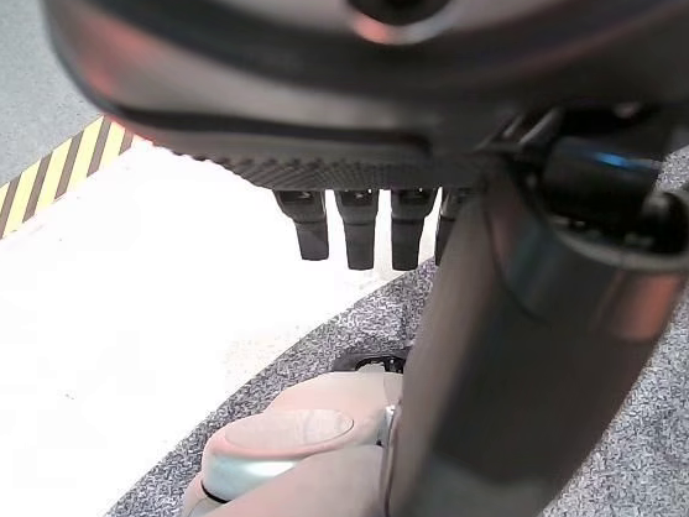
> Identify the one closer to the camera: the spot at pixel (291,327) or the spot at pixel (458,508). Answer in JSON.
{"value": "spot at pixel (458,508)"}
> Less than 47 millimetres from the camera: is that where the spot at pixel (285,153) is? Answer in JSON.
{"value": false}
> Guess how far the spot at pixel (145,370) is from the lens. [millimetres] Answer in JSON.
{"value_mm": 534}
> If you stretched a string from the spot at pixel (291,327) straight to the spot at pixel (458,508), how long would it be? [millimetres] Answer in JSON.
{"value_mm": 453}
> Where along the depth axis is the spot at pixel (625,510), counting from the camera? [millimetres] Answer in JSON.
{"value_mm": 406}
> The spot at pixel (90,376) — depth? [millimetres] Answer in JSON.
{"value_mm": 542}
